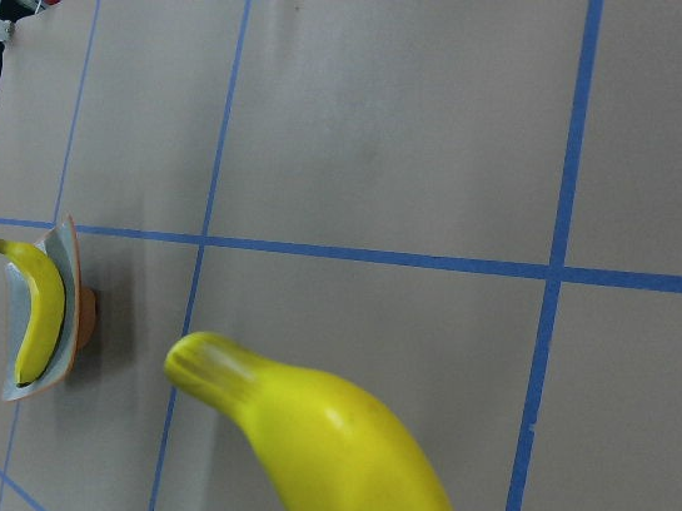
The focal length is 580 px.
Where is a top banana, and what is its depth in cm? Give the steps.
Position in the image: (362, 494)
Edge pixels: (281, 498), (397, 419)
Size in pixels = √((397 − 281)² + (498 − 419)²) = 140 px
Physical size ≈ 3.5 cm
Depth = focal length × physical size ÷ size in pixels = 580 × 3.5 ÷ 140 = 14.5 cm
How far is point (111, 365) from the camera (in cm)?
73.7
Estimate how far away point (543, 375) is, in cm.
38.1
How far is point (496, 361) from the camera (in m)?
0.404
